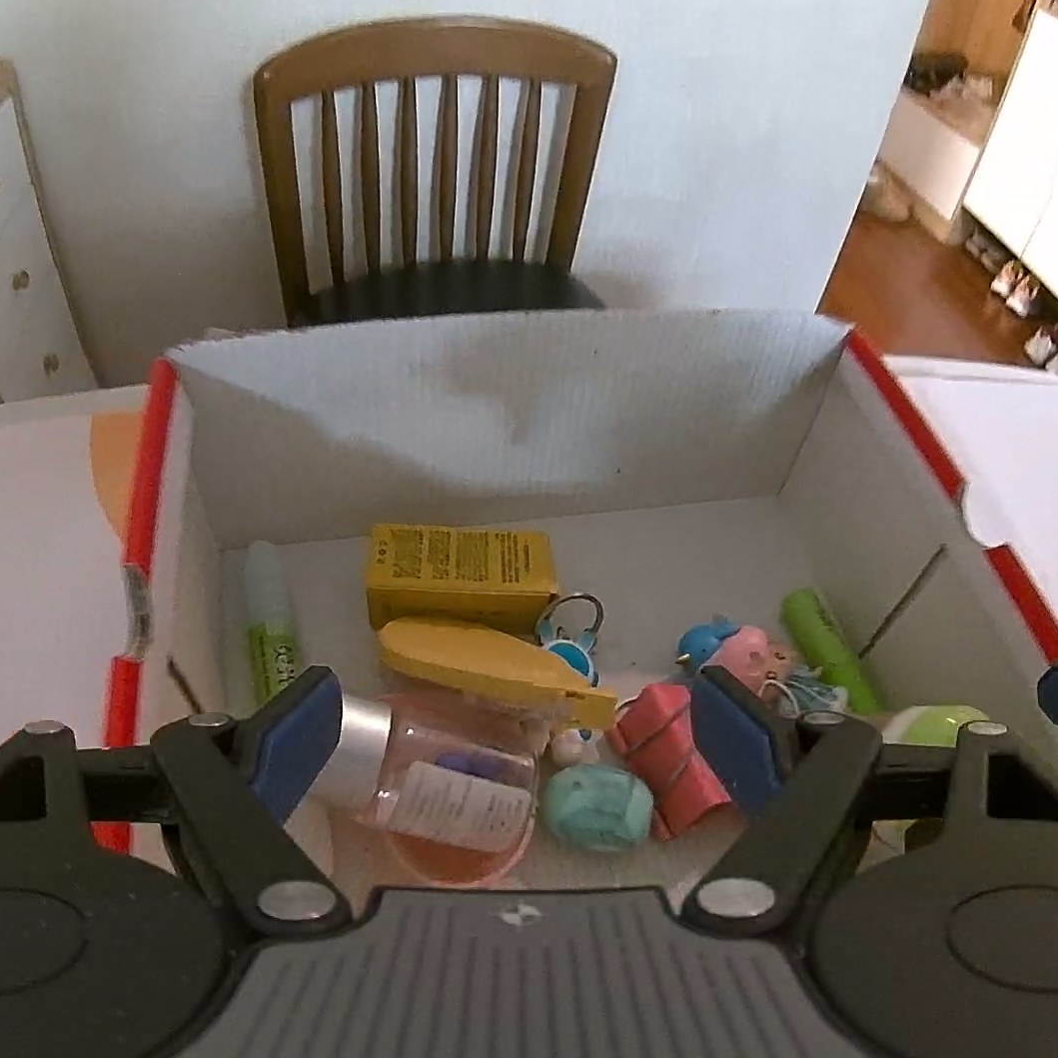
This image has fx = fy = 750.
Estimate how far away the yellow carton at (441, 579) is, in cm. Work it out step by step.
Actual size ~ 7.2 cm
Endpoints: (365, 574), (557, 587)
Size in the image = sqrt((557 - 365)**2 + (587 - 574)**2) = 192 px
Depth = focal length * actual size / size in the image = 750 * 7.2 / 192 = 28.1 cm
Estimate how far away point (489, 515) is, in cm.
32.9
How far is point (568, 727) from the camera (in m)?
0.257
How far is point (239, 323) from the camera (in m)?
1.050
